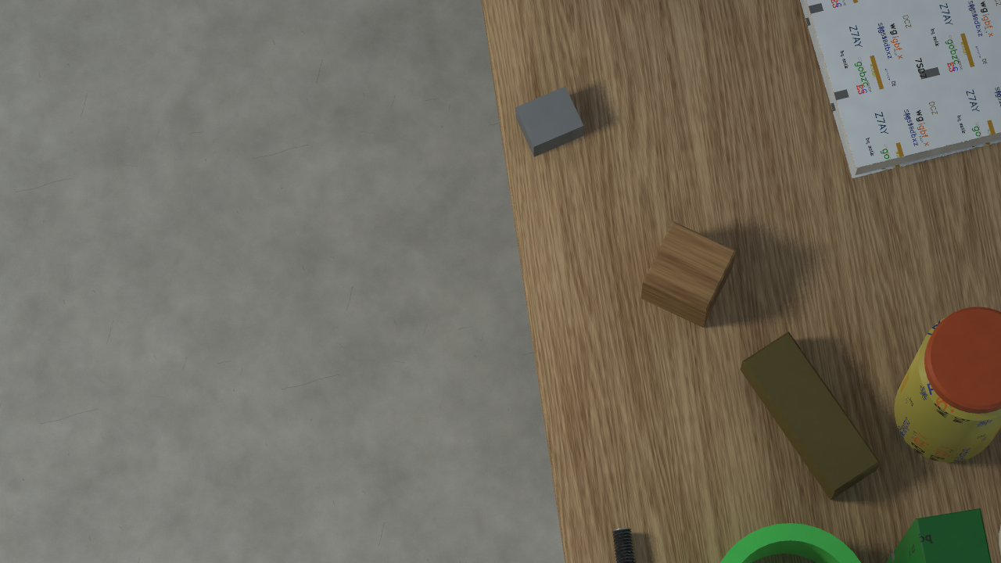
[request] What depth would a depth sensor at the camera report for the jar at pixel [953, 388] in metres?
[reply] 1.67
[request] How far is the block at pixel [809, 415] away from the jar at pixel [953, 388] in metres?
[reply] 0.14
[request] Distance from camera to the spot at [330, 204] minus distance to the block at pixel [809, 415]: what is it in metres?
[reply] 0.99
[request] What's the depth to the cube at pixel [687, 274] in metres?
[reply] 1.80
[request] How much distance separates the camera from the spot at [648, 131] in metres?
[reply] 1.87
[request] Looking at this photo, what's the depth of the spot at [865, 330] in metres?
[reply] 1.84
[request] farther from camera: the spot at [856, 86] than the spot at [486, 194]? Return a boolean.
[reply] False
